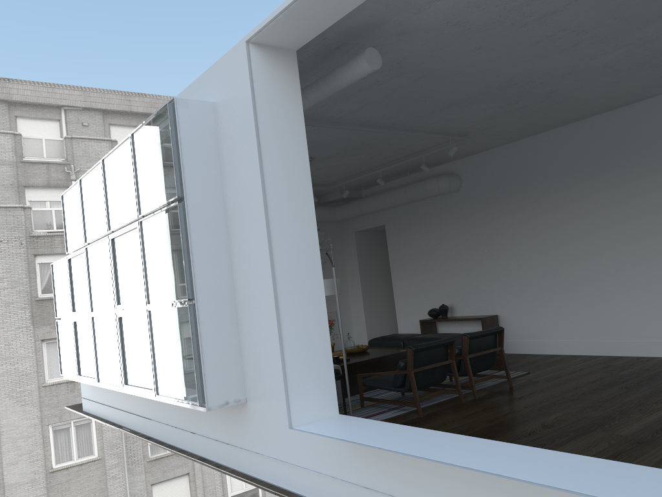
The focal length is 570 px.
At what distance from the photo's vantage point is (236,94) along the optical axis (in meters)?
4.28

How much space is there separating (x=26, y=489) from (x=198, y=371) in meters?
11.7

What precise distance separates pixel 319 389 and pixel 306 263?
29.8 inches

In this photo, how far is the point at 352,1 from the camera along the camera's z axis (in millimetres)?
3088

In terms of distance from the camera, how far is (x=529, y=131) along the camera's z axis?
8.14 meters

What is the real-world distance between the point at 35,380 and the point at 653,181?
13.3m

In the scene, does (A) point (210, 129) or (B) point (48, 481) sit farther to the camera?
(B) point (48, 481)

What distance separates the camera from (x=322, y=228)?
11.9 metres

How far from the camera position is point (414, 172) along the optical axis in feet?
33.8

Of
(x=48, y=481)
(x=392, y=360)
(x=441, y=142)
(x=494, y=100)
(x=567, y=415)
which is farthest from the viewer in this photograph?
(x=48, y=481)

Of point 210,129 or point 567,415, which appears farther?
point 567,415

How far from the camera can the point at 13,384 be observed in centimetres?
1325

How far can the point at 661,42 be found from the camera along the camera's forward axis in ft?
17.2

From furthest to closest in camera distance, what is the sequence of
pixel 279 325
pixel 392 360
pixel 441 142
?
pixel 441 142
pixel 392 360
pixel 279 325

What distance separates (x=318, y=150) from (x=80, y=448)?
414 inches

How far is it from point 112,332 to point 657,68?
2099 centimetres

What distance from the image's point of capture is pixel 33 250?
13.9 metres

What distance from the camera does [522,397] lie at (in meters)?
5.92

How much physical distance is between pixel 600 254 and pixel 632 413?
3.36 m

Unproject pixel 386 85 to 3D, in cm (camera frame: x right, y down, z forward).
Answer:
(53, -157, 553)

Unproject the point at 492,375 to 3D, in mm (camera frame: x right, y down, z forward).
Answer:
(1878, 1472, 6676)

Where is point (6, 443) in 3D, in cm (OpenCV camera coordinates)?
(-738, 443, 1302)

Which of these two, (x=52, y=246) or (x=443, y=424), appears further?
(x=52, y=246)
